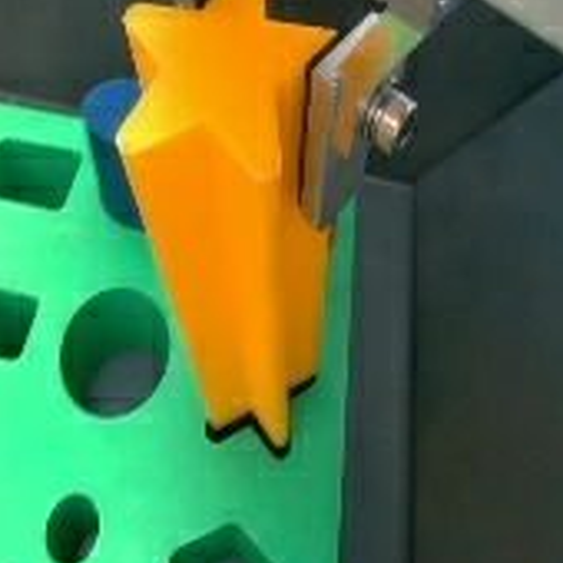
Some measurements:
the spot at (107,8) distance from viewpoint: 33.7 cm.
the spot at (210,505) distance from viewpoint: 22.3 cm.
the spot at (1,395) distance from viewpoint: 23.3 cm.
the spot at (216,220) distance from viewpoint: 13.8 cm.
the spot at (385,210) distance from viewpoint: 36.4 cm.
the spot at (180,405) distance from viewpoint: 24.0 cm.
